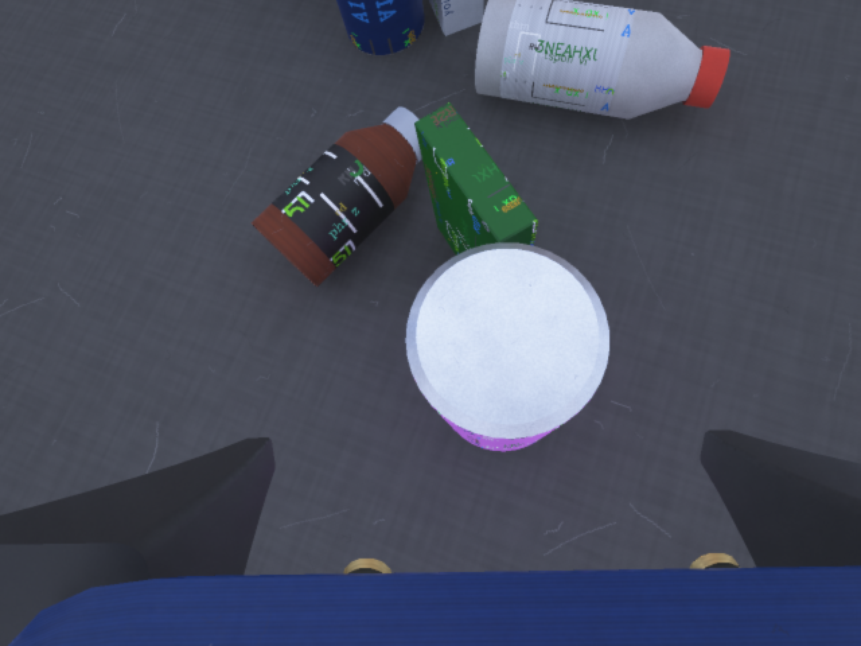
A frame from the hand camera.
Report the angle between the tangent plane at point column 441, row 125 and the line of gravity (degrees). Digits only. 90
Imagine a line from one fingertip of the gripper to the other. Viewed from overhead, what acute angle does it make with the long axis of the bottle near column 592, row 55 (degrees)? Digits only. 17
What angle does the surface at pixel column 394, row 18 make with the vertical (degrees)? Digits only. 0
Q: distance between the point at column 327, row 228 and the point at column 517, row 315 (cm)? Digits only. 14.2
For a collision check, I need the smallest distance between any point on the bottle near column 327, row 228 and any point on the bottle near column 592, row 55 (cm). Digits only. 4.4
